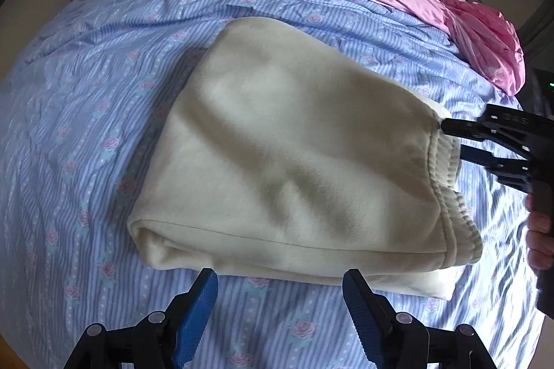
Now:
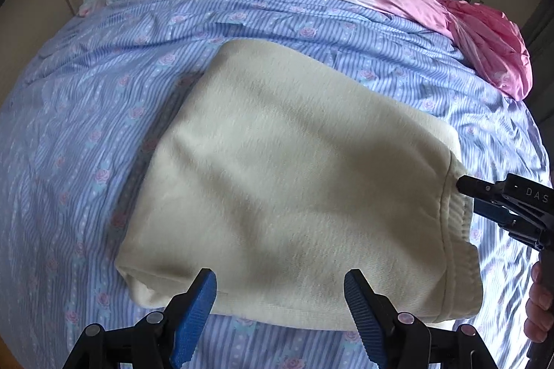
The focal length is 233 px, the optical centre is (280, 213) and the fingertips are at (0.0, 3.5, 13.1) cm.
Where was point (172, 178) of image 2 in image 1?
[186, 143]
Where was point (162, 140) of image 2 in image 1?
[175, 108]
